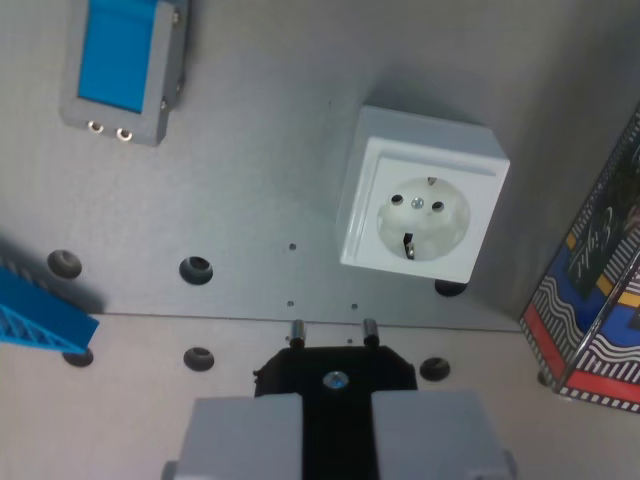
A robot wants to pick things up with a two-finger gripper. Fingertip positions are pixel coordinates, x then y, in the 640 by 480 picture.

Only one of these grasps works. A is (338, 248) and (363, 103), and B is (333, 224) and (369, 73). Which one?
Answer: A

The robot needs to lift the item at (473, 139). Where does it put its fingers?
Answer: [[327, 173], [498, 205]]

